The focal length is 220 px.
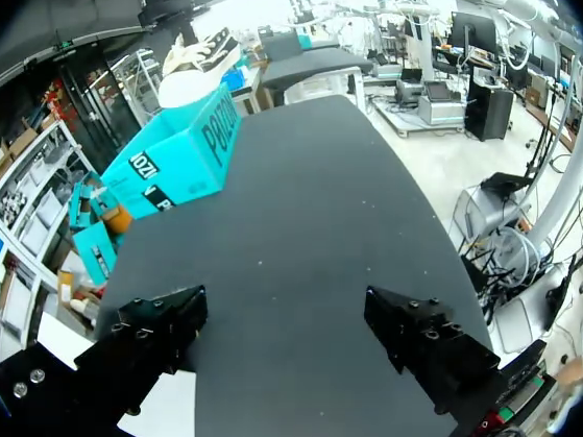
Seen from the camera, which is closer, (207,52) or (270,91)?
(207,52)

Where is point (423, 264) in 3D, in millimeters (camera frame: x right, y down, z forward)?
(175, 61, 249)

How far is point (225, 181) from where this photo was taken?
0.480 metres

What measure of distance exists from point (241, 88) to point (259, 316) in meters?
1.401

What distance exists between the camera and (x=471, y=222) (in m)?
0.773

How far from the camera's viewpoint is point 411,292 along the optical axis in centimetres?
23.2

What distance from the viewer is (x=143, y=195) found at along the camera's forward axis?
43.4cm

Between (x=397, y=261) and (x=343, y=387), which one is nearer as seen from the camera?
(x=343, y=387)

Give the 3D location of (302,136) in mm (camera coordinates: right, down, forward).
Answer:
(30, -209, 531)

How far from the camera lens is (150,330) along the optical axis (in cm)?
6.0

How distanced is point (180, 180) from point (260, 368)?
0.383m

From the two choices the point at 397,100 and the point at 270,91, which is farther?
the point at 397,100

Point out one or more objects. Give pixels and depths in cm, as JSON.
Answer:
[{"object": "shoe", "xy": [199, 53], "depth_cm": 26.1}, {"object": "shoebox", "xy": [178, 162], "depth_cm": 38.6}]

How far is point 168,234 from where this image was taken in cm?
41.6

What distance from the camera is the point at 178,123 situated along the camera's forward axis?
0.688 m

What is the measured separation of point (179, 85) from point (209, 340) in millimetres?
374

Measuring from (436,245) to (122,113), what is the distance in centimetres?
452.7

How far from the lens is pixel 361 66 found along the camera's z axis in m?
1.056
